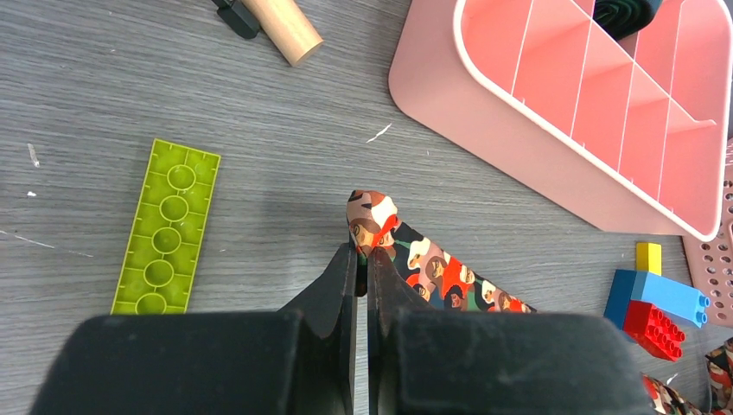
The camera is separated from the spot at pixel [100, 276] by 17.8 centimeters.
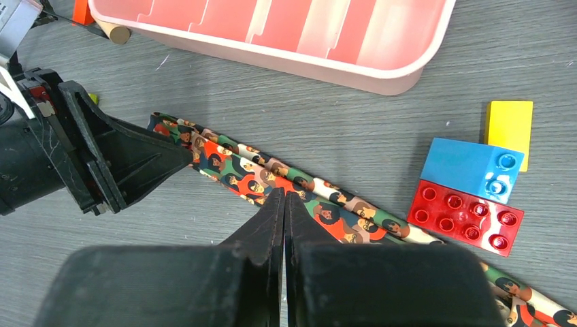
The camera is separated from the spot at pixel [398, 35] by 24.9 centimeters.
